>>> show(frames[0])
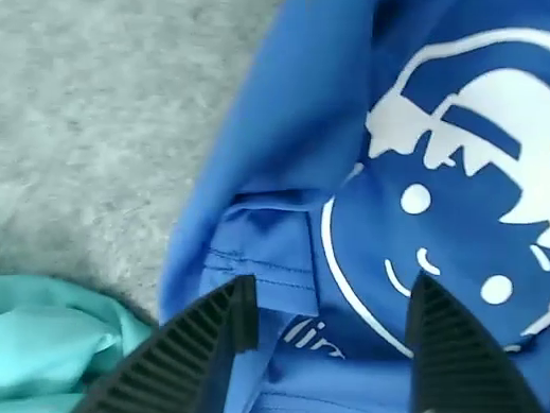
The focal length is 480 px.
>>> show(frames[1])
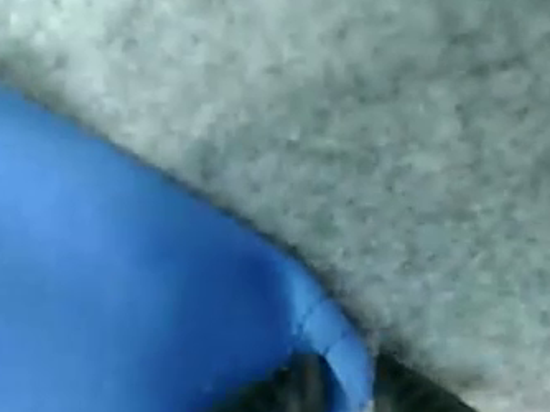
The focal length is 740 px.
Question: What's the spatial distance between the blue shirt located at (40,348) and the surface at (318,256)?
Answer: 2 inches

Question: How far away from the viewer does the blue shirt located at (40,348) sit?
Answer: 6 inches

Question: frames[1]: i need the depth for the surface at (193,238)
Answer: 5 inches

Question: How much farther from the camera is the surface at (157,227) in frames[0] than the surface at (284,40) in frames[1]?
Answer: 3 inches

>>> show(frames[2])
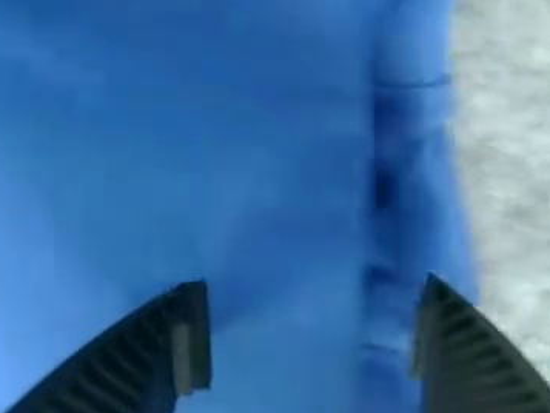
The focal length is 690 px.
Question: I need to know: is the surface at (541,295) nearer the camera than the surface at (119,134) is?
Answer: No

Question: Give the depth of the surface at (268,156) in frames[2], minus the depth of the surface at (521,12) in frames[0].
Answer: -2 inches

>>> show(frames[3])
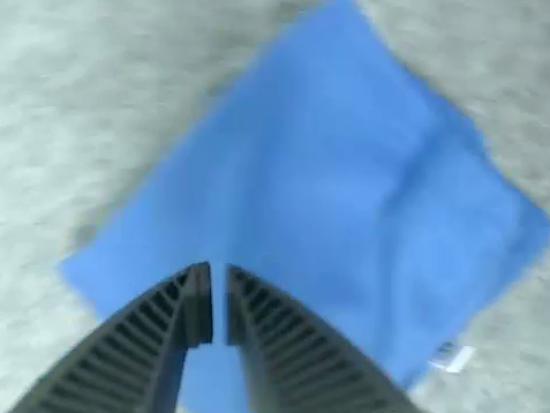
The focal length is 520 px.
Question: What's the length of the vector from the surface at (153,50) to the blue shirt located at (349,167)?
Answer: 4 inches

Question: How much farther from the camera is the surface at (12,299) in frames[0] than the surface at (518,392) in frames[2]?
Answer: 4 inches

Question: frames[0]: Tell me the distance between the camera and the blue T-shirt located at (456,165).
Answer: 7 inches

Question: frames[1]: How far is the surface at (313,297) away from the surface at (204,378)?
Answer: 1 inch

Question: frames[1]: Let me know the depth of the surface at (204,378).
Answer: 5 inches

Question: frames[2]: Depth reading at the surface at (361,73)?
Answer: 5 inches

